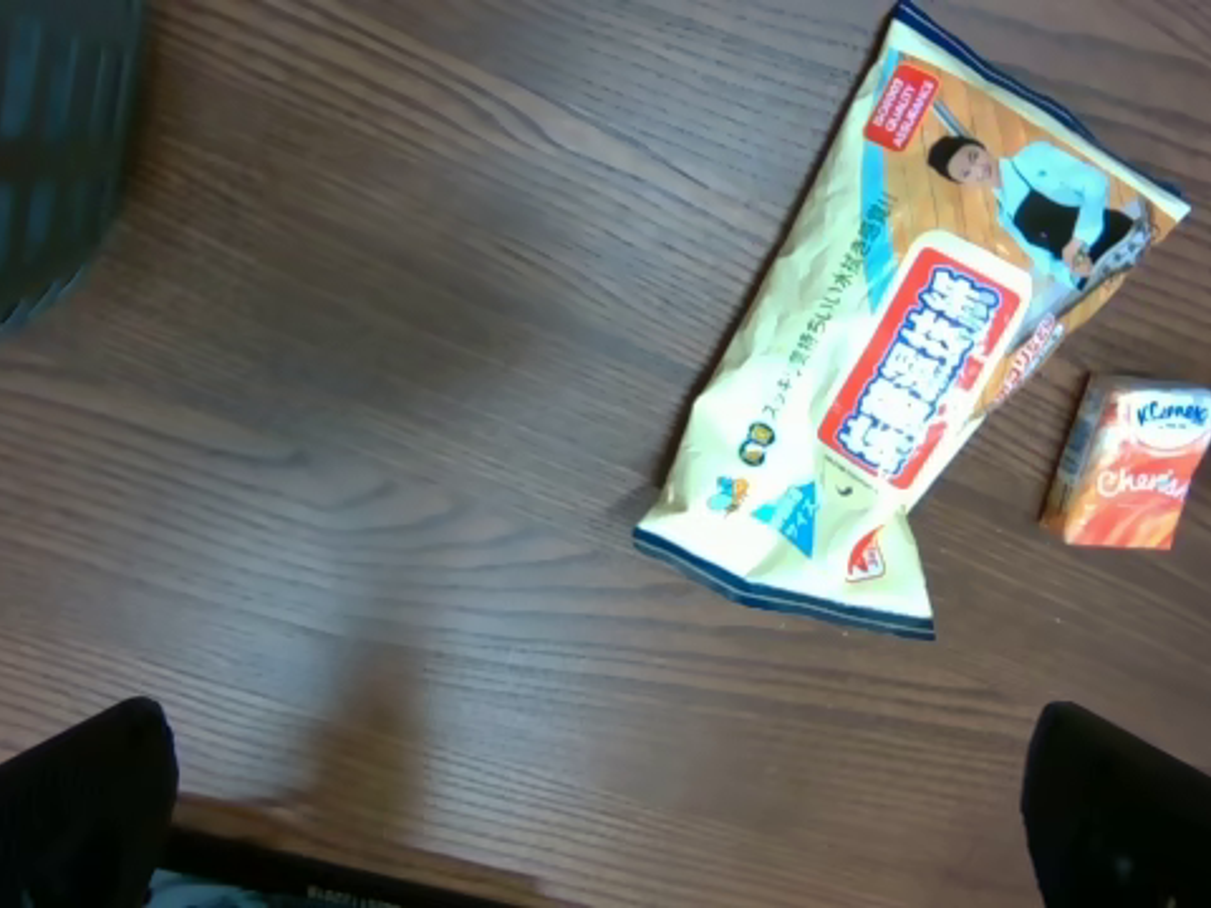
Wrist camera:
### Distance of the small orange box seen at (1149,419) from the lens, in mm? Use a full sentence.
Along the camera's viewing axis, the small orange box seen at (1149,419) is 360 millimeters out.

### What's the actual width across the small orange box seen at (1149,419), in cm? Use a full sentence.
The span of the small orange box seen at (1149,419) from edge to edge is 5.9 centimeters.

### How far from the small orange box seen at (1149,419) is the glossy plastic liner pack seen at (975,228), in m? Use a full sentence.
As the crow flies, the glossy plastic liner pack seen at (975,228) to the small orange box seen at (1149,419) is 0.138 meters.

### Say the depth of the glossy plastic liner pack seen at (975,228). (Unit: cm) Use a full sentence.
From where the picture was taken, the glossy plastic liner pack seen at (975,228) is about 30.2 centimeters away.

